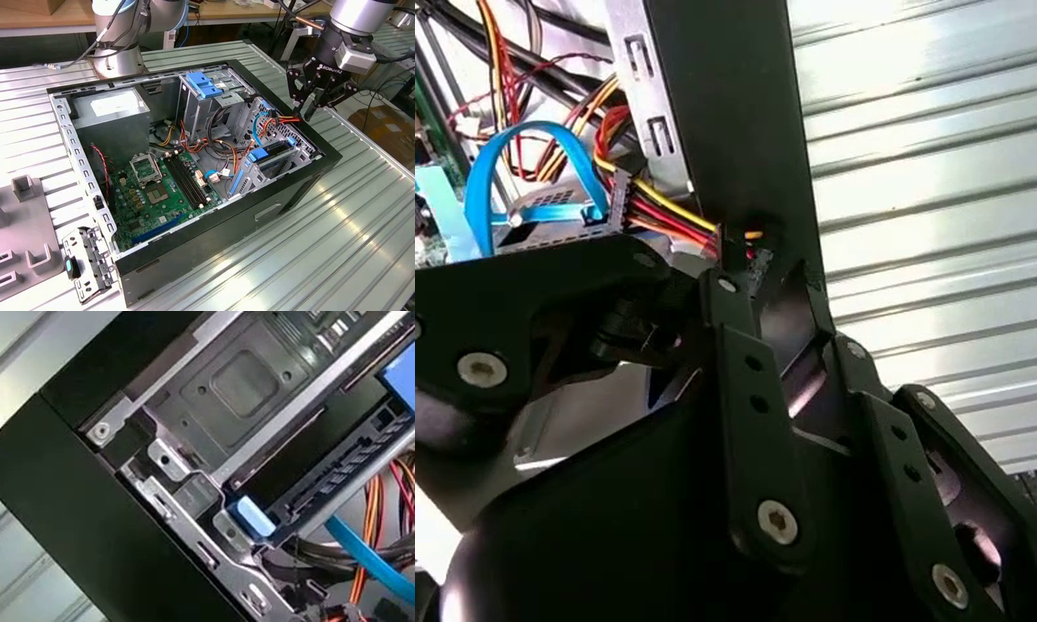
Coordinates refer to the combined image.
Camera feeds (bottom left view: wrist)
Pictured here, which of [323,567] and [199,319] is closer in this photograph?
[199,319]

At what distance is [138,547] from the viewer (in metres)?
0.17

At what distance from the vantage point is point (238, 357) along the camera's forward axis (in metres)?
0.34

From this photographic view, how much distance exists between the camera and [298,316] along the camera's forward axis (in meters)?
0.33

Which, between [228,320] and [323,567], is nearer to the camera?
[228,320]

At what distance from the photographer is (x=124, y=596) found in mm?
176

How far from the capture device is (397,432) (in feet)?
0.65

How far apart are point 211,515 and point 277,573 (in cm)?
10.8

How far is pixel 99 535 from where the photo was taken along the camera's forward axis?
175mm

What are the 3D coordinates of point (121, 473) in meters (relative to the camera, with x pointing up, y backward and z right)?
(-0.002, -0.181, -0.030)

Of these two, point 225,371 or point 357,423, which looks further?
point 225,371

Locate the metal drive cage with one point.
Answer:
(231, 387)

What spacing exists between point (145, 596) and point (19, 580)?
212 millimetres

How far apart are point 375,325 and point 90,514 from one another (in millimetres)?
124

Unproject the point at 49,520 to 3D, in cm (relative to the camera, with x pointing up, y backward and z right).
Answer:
(-1.9, -17.5, -5.4)

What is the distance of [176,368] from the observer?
0.589 feet

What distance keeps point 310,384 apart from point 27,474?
0.350 ft

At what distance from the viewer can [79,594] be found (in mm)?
353
